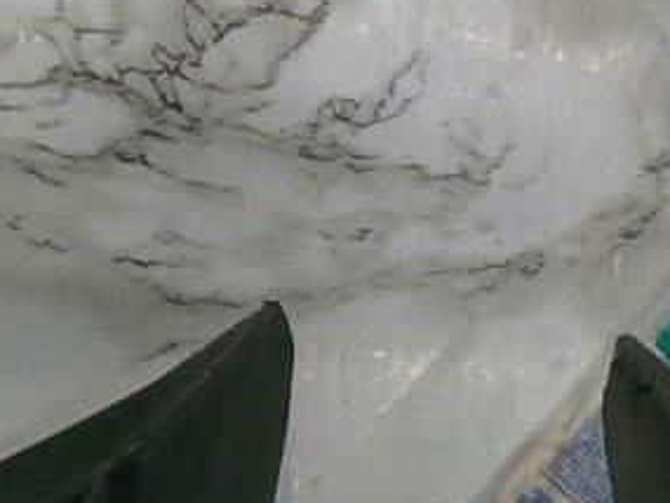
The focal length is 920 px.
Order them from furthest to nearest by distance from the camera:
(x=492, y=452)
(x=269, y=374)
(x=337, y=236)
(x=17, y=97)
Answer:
(x=492, y=452), (x=337, y=236), (x=17, y=97), (x=269, y=374)

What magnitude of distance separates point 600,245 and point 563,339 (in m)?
0.027

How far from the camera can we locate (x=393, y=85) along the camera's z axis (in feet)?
0.700

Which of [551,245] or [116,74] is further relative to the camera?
[551,245]

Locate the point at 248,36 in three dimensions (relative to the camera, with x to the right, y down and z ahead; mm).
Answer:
(-18, -47, 204)

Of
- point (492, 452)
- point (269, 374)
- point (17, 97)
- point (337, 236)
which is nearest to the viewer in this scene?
point (269, 374)

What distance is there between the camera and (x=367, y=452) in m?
0.228

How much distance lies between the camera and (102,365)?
8.24 inches

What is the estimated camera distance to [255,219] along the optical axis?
0.694 feet

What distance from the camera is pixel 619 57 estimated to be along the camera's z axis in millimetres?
226

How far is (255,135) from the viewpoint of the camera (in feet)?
0.682

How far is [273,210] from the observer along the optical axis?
0.695ft

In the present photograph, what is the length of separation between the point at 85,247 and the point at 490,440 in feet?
0.359

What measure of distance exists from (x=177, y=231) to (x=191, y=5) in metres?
0.048

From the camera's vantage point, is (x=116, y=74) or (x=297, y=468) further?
(x=297, y=468)

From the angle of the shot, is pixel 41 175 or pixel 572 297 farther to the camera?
pixel 572 297

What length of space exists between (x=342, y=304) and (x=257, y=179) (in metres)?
0.036

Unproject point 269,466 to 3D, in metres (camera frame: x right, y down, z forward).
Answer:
(-0.009, 0.032, 0.141)

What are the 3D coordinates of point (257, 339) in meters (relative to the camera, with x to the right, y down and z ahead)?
(-0.011, 0.013, 0.139)

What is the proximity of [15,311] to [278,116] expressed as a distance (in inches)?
2.70

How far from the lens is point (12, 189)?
0.199 meters

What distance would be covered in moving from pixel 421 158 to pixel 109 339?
0.265ft

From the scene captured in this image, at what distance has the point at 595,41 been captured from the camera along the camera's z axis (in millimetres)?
223
